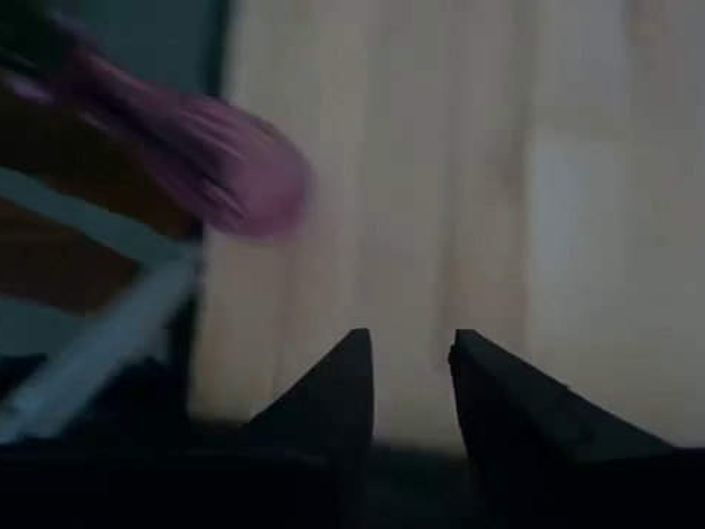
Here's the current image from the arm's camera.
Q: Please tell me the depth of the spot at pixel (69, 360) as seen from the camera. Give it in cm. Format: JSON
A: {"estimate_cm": 23.1}
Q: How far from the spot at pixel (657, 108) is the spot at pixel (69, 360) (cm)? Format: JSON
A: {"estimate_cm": 31.1}
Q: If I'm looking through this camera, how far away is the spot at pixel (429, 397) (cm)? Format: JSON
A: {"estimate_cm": 24.4}
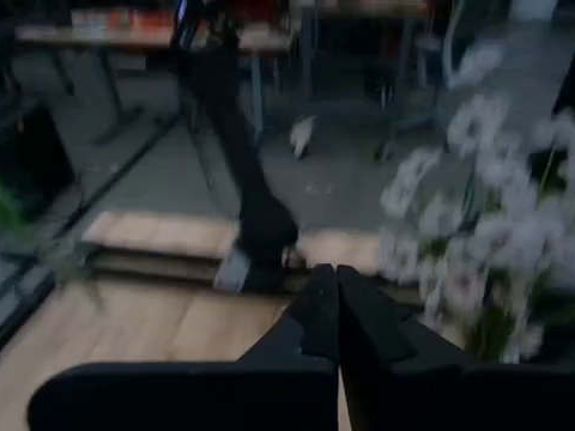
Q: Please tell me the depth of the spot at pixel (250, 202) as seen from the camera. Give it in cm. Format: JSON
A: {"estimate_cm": 57.4}
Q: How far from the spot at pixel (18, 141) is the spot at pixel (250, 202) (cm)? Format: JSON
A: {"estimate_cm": 202.2}
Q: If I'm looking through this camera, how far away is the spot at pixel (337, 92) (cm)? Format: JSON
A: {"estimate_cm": 300.8}
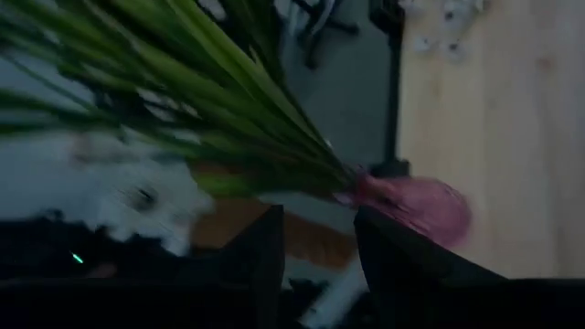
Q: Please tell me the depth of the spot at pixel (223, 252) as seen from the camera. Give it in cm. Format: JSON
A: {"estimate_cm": 6.8}
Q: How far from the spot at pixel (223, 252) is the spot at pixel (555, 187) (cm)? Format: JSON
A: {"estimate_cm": 29.6}
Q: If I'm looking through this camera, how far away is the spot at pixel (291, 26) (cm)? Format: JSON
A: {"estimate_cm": 242.0}
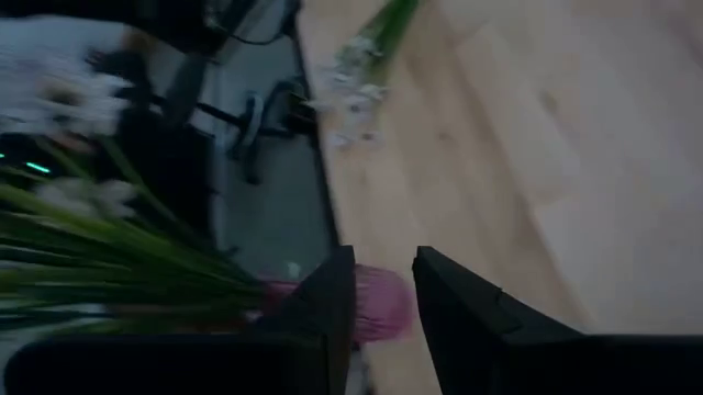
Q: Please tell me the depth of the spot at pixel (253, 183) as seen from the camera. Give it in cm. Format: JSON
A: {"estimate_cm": 210.8}
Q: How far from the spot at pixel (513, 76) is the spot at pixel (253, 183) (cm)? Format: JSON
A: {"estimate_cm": 193.8}
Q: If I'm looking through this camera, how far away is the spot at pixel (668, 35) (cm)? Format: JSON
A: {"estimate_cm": 24.4}
